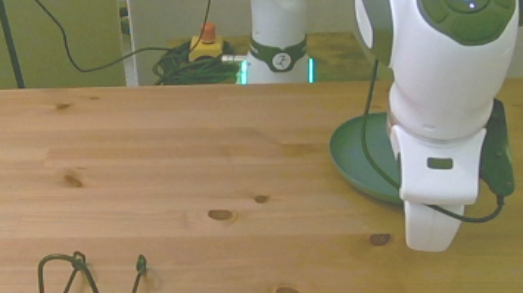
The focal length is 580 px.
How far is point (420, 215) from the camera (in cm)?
52.2
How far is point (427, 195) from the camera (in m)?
0.502
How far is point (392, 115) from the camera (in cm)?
52.7
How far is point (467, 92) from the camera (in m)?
0.442
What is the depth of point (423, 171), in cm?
50.7
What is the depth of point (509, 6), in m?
0.410
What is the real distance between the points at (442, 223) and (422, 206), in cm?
2.3
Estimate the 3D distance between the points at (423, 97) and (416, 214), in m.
0.119
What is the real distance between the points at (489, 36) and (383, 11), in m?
0.097
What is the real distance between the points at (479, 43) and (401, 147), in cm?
13.6
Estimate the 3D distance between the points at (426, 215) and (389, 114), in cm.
9.7
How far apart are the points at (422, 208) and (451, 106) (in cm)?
10.9
